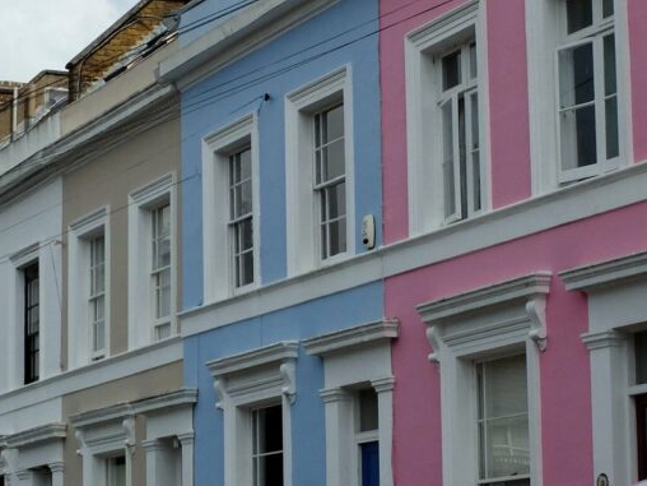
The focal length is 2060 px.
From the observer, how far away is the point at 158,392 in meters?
23.4

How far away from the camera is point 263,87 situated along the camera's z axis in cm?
2128

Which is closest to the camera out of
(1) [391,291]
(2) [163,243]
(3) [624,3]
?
(3) [624,3]

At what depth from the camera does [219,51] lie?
22.0 m

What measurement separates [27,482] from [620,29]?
1384 cm

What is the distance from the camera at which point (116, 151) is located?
82.1 feet

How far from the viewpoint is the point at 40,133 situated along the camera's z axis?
89.9 feet

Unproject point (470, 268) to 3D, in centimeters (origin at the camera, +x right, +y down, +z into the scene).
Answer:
(126, 22, 1768)

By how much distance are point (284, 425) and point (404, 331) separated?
7.95 ft

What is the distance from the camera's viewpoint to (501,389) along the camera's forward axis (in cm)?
1746

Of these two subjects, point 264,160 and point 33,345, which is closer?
point 264,160

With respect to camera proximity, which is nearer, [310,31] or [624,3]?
[624,3]

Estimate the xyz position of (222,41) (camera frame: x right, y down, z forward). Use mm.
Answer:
(-1075, -2138, 21783)

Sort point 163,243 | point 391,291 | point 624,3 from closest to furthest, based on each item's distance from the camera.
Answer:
point 624,3, point 391,291, point 163,243

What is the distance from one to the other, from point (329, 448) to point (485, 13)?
459cm

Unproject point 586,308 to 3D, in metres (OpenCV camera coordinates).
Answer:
(2.03, 0.50, 16.07)

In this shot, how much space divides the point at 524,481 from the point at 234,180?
21.0 feet

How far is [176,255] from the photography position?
76.5ft

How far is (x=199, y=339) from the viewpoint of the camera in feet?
73.7

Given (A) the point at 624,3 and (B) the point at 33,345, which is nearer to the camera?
(A) the point at 624,3

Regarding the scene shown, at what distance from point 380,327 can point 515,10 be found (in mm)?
3294

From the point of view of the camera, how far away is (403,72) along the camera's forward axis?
1880 cm

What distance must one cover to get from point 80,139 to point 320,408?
6894 mm
